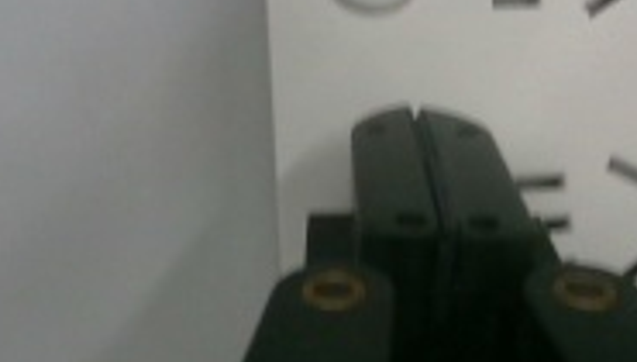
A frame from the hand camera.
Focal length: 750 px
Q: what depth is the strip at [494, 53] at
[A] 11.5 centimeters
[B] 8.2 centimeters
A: [A]
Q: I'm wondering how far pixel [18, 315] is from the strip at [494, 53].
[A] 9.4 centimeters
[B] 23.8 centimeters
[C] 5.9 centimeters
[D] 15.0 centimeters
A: [A]
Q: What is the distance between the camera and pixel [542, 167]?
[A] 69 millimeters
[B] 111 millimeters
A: [B]
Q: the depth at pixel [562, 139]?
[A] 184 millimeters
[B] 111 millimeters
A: [B]
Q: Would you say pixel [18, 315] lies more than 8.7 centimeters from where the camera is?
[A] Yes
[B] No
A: [A]
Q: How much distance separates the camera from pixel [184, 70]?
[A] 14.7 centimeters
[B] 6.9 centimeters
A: [A]
